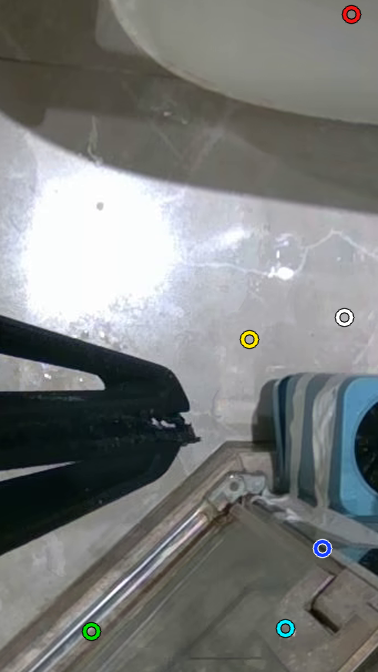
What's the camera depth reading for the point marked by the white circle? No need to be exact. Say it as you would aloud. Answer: Sixty-seven centimetres.
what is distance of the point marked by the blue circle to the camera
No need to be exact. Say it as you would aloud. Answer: Forty-four centimetres.
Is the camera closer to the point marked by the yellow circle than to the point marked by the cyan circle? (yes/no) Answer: No.
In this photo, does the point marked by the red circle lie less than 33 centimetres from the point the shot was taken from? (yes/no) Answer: No.
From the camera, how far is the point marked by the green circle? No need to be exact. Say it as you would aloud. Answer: Fifty-six centimetres.
